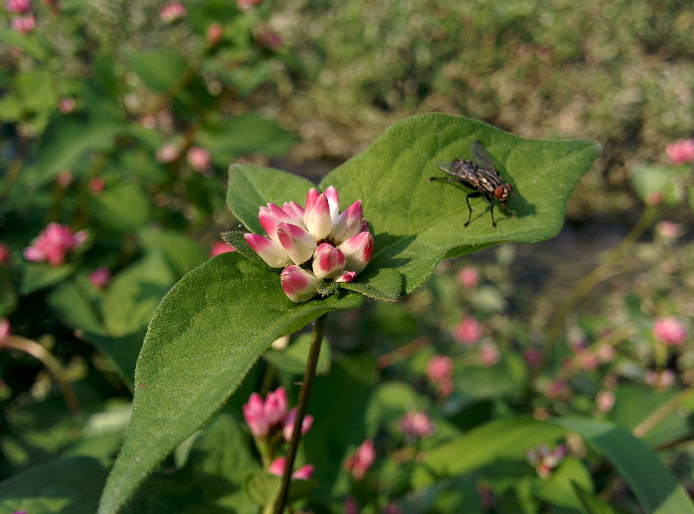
**Question:** How far into the scene is the fly, counting from the camera, in centimeters? Just the number.
**Answer:** 5.6

**Question:** Find the depth of the flower cluster at (314,242). (in centimeters) Just the number.
**Answer:** 5.2

**Question:** Is the green leaf at (443,205) farther from the camera than the blurred pink flower at (53,244), or is it the other way around?
**Answer:** blurred pink flower

**Question:** distance from camera to the pink flower bud at (320,219), in centimeters? Just the number.
**Answer:** 5.2

**Question:** Am I right that the surface at (28,37) is closer to the camera than the surface at (376,209), or not?
**Answer:** No.

**Question:** Camera distance of the surface at (170,416), in centimeters? Just the number.
**Answer:** 4.2

